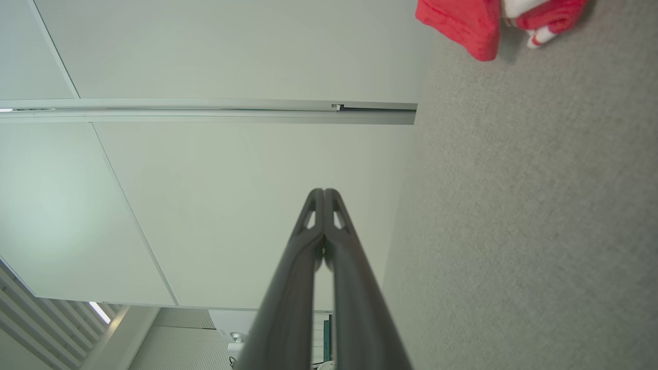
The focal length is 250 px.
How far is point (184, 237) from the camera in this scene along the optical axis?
1013 mm

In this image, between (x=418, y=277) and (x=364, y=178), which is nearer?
(x=418, y=277)

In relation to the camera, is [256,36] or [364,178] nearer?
[256,36]

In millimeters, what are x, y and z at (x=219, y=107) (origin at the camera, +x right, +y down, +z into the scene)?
(-322, -225, 742)

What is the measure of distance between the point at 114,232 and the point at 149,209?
0.740 feet

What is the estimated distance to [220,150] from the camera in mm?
811

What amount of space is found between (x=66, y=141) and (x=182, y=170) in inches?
15.48

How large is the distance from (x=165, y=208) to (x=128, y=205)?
5.52 inches

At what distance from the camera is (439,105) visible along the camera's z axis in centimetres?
31.6

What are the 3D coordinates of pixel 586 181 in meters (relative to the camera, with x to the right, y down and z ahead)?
(0.143, -0.001, 0.133)

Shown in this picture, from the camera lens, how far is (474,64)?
234 mm

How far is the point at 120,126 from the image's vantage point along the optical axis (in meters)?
0.77

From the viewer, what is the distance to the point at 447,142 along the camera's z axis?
0.29m

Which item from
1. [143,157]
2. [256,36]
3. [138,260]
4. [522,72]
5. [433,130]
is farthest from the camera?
[138,260]

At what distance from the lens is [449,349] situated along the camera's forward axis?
281 mm

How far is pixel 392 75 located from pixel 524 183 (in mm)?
583

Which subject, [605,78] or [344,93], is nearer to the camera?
[605,78]

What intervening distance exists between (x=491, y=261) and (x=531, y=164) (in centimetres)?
9.0

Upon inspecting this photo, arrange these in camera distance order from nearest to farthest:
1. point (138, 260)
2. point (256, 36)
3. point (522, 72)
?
point (522, 72)
point (256, 36)
point (138, 260)

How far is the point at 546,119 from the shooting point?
156mm

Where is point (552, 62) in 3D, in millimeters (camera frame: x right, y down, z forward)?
(140, -75, 151)

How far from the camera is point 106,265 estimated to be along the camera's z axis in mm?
1108

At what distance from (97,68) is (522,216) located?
40.04 inches
